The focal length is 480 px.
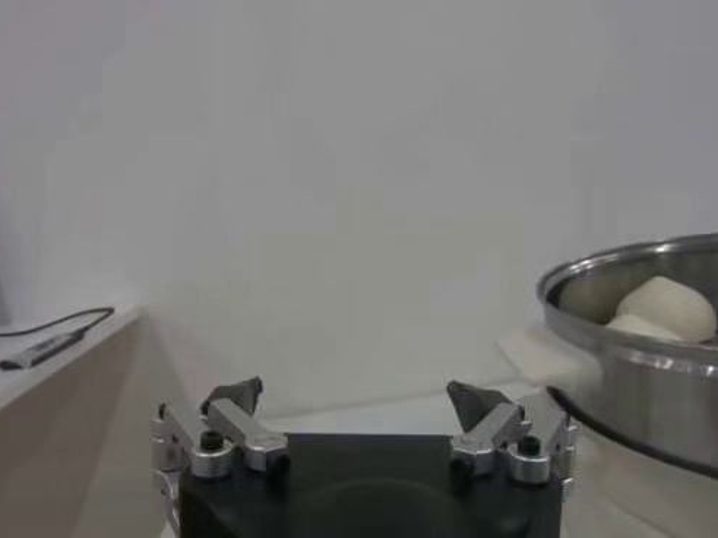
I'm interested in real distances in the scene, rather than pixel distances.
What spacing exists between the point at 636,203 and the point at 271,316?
52.3cm

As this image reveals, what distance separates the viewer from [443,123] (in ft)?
2.098

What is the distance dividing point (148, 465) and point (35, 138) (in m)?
0.517

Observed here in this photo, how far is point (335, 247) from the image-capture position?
672 mm

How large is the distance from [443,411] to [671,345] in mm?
420

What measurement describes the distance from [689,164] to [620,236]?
123mm

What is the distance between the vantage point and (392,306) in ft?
2.252

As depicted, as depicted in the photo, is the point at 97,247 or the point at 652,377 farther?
the point at 97,247

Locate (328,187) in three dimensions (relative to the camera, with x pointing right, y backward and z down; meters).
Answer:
(-0.043, -0.656, -0.110)

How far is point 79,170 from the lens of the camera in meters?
0.654

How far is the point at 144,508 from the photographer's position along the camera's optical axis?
0.761 m

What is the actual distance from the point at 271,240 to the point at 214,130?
166 mm

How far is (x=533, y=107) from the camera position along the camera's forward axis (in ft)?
2.084

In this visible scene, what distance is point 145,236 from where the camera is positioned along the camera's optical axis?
67.1 cm

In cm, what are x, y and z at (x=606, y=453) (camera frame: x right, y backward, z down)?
(16.1, -31.9, 12.1)

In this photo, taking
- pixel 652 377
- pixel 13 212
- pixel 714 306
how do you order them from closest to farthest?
pixel 652 377 → pixel 714 306 → pixel 13 212

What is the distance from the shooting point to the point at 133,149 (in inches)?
25.52

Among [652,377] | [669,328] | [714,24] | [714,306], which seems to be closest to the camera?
[652,377]

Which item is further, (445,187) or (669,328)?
(445,187)

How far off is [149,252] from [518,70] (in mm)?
557

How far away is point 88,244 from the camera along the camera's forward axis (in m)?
0.674

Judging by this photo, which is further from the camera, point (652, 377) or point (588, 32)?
point (588, 32)

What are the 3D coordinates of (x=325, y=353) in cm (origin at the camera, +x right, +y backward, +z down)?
(-5.0, -70.1, 12.2)
